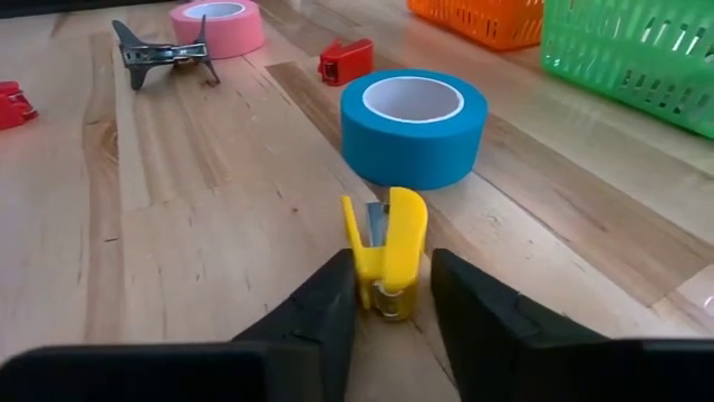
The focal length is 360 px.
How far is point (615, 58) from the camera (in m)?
0.174
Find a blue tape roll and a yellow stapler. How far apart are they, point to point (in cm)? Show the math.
Blue tape roll: at (415, 112), depth ≈ 15.9 cm
Yellow stapler: at (385, 260), depth ≈ 9.1 cm
Difference across the image ≈ 5.7 cm
Depth difference = 15.9 − 9.1 = 6.8 cm
Distance = √(difference across the image² + depth difference²) = √(5.7² + 6.8²) = 8.9 cm
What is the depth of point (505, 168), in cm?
13.9
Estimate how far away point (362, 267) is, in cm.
9.3
